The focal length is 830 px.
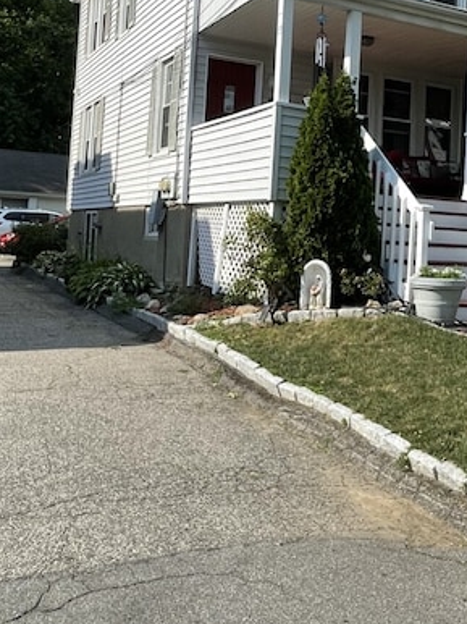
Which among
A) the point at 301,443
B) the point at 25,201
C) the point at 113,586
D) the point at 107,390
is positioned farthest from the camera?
the point at 25,201

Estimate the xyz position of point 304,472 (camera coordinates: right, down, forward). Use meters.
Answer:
(0.42, 0.91, 4.89)

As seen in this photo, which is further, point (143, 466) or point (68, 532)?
point (143, 466)

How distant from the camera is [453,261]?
9980 millimetres

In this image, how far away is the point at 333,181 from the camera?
8869 mm

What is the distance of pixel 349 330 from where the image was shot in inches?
314

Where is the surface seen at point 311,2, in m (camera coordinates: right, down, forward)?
(0.97, -3.95, 10.10)

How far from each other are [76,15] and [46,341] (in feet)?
117

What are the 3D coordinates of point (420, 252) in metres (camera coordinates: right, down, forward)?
(2.06, -0.65, 8.92)

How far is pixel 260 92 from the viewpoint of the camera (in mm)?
13252

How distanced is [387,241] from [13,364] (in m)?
4.29

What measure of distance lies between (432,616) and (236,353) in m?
4.60

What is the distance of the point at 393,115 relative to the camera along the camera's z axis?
564 inches

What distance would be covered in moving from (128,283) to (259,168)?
357 centimetres

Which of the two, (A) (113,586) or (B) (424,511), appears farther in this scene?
(B) (424,511)

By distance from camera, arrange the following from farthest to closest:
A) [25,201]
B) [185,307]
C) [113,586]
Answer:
1. [25,201]
2. [185,307]
3. [113,586]

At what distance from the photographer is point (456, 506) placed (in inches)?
169

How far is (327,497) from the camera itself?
4.51 m

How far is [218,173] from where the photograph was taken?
450 inches

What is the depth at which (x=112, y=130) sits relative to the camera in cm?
1735

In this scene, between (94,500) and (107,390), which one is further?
(107,390)

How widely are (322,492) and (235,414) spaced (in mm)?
1665

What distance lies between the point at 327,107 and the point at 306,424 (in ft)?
14.2
